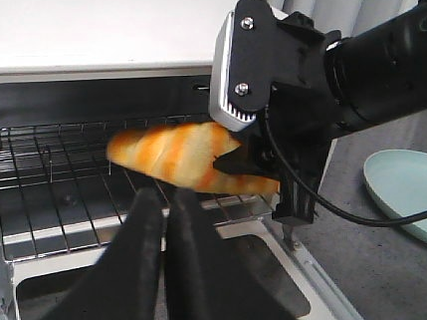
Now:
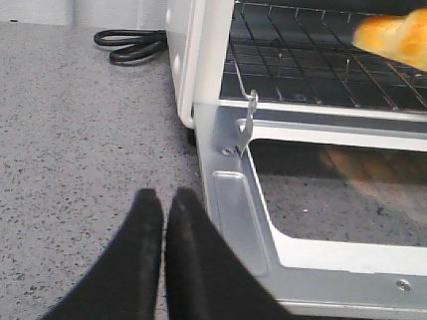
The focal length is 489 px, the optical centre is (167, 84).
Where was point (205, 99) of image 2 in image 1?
out of view
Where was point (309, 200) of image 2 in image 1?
hidden
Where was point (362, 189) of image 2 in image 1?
hidden
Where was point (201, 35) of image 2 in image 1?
out of view
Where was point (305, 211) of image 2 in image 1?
out of view
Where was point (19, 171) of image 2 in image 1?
out of view
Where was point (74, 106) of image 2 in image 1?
out of view
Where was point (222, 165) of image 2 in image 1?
out of view
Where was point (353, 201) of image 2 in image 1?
hidden
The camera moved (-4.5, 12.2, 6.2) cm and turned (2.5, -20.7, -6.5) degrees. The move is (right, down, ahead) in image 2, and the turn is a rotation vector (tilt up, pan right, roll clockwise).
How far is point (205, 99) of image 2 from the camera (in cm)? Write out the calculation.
In image 1: out of view, so can't triangulate
Depth ≈ 34.4 cm
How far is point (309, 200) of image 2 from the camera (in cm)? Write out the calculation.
In image 1: hidden, so can't triangulate
Depth ≈ 32.1 cm
